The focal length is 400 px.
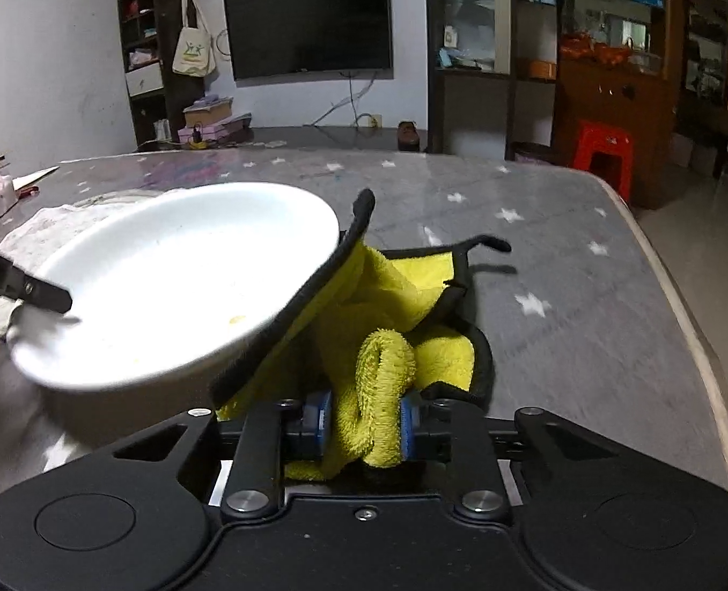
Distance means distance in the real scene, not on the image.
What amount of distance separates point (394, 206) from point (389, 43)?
2.007 m

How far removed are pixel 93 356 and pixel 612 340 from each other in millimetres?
300

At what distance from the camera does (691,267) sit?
4.668ft

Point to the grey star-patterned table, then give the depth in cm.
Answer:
[553,230], 31.8 cm

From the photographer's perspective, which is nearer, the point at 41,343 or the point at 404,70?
the point at 41,343

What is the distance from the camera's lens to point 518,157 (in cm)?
175.1

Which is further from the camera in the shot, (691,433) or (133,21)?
(133,21)

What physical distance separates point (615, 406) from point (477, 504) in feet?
0.510

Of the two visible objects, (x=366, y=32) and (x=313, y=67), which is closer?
(x=366, y=32)

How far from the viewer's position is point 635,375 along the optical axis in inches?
7.03

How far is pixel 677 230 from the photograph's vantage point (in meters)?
1.716

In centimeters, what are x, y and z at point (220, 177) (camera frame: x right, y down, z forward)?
(-18.1, -14.7, 46.7)

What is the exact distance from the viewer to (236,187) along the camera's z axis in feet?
0.853

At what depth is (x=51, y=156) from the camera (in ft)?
5.558

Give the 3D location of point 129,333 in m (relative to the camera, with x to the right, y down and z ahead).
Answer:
(-0.141, 0.023, 0.210)

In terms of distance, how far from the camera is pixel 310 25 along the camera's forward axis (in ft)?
6.287

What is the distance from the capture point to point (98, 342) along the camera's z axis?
197mm

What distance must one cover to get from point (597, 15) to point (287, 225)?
2458 millimetres
